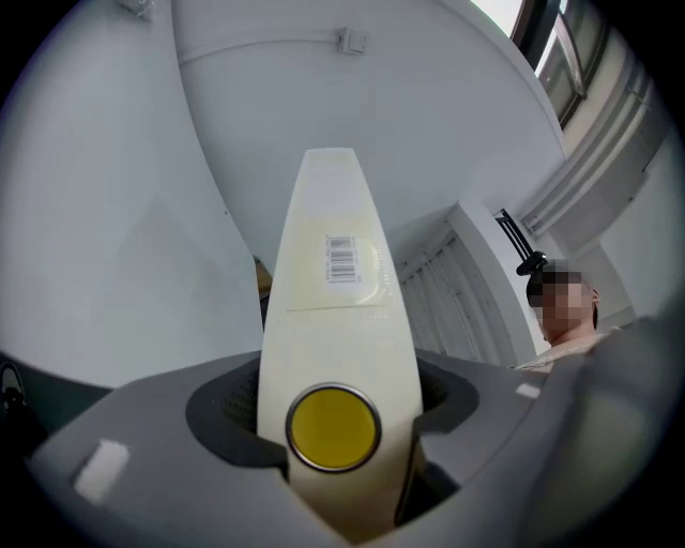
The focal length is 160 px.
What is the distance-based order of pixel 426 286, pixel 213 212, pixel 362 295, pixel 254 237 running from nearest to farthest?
1. pixel 362 295
2. pixel 213 212
3. pixel 254 237
4. pixel 426 286

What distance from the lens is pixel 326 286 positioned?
0.319 ft

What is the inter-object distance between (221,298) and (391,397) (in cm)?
44.6

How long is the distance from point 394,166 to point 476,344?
6.649 feet

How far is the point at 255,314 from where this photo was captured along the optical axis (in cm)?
57.9

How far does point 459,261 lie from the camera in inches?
61.36

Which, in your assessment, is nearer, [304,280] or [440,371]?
[440,371]

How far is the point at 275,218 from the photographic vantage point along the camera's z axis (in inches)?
31.52

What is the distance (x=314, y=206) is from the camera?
12.8 cm

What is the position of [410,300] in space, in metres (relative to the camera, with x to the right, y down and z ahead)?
(1.114, 0.463, 2.464)

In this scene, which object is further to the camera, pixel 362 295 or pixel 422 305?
pixel 422 305

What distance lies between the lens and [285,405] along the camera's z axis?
0.201 ft

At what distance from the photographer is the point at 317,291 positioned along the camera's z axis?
96 mm

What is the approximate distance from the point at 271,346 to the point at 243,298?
0.54 metres

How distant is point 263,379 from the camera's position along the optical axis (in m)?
0.07

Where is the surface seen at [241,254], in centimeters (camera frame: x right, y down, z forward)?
(-40.6, -7.1, 59.5)

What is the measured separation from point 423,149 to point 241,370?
1.02 m
